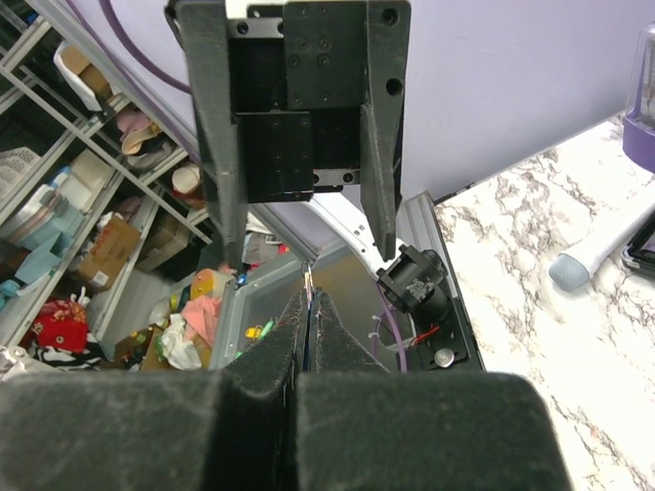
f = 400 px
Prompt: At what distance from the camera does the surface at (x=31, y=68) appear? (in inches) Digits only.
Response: 84.9

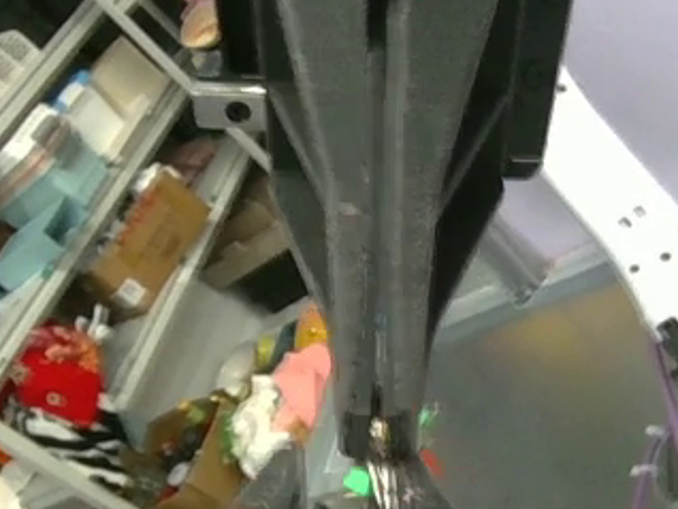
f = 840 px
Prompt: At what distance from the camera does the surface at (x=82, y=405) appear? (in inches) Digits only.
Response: 78.8

